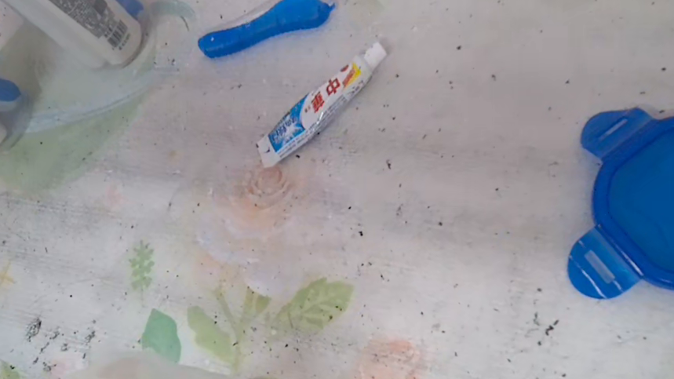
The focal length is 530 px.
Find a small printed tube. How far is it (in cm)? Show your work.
Position in the image: (313, 112)
Edges: (262, 162), (381, 45)
Apparent size = √((381 − 262)² + (162 − 45)²) = 167 px
Physical size ≈ 10.8 cm
Depth = focal length × physical size ÷ apparent size = 530 × 10.8 ÷ 167 = 34.3 cm
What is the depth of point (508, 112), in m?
0.321
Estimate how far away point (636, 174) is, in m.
0.279
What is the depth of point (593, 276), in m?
0.278
